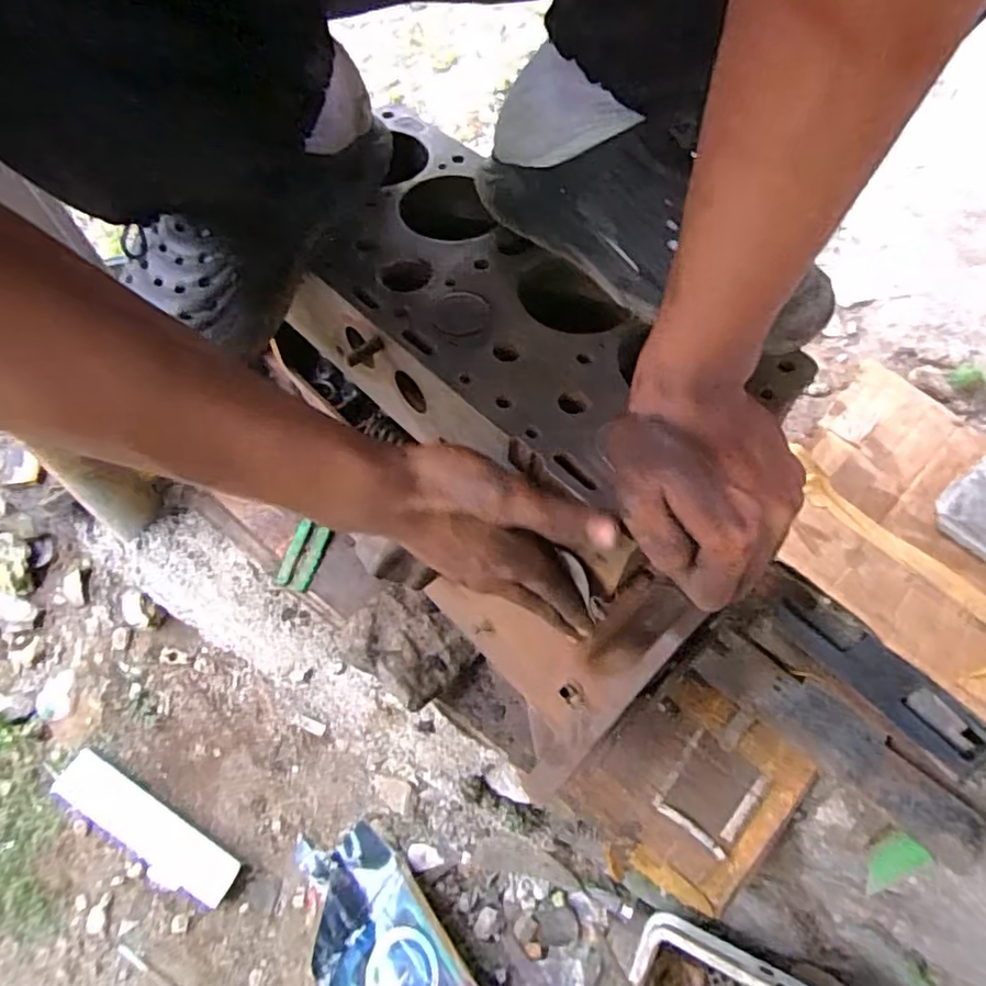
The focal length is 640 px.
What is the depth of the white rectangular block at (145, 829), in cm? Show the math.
Endpoints: (61, 771), (225, 894)
Physical size ~ 35.9 cm
Apparent size = sqrt((225 - 61)**2 + (894 - 771)**2) = 205 px
Depth = focal length * physical size / apparent size = 640 * 35.9 / 205 = 112.1 cm
